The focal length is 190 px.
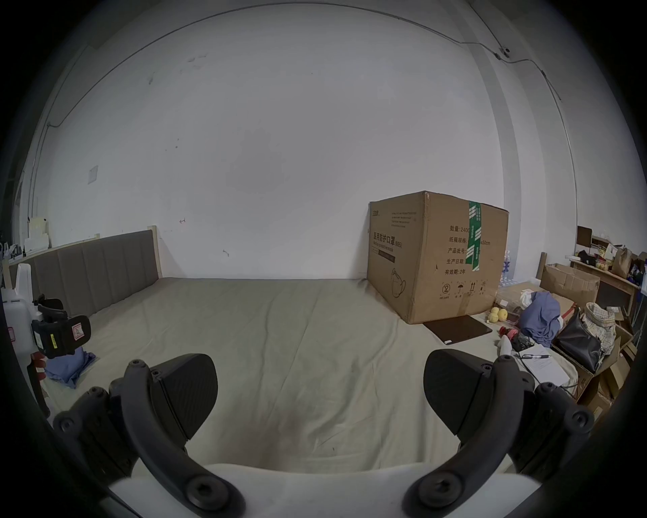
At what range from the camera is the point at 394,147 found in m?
1.069

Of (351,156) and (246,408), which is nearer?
(246,408)

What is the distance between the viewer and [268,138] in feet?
3.275

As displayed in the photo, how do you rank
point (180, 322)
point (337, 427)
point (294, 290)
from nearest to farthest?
point (337, 427)
point (180, 322)
point (294, 290)

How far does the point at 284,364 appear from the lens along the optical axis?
1.482 feet

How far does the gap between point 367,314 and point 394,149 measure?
41.02 inches

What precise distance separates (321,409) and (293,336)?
0.289 metres

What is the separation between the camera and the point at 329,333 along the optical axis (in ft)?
1.998

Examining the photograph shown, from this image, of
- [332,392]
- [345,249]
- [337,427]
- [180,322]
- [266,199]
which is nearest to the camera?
[337,427]

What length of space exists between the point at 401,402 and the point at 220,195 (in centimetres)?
129.7

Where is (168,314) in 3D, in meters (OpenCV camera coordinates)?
(-0.647, 0.230, 0.613)

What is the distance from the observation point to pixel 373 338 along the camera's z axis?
58.0cm

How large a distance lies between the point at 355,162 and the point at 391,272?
0.708 metres

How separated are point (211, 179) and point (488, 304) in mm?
1697

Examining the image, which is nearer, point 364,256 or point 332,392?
point 332,392

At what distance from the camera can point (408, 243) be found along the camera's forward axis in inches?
27.42

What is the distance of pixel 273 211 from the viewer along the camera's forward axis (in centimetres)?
110.2

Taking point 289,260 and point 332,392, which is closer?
point 332,392

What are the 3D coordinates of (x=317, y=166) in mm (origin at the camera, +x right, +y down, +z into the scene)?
(-35, -557, 1068)

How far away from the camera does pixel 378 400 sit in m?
0.336

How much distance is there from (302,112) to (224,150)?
0.541 meters

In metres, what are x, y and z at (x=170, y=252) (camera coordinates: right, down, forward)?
(-1.080, -0.050, 1.071)

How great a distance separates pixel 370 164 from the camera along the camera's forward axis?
3.570 feet
